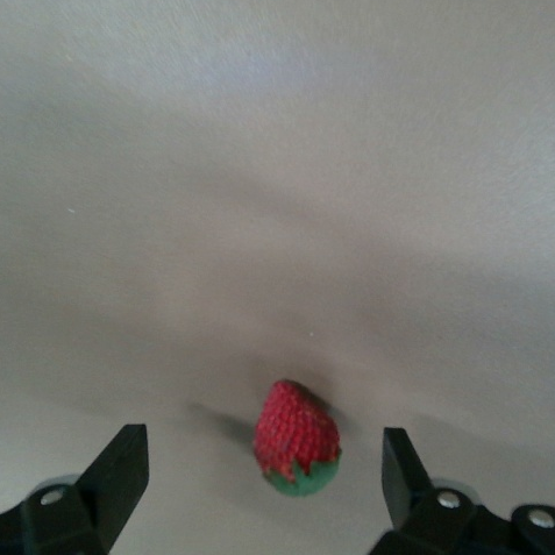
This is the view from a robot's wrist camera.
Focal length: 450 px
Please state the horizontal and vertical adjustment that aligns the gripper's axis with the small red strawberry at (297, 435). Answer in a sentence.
Jog 0.4 inches to the right and 0.3 inches up.
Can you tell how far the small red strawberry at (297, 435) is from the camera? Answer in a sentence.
It's roughly 6.0 inches from the lens.
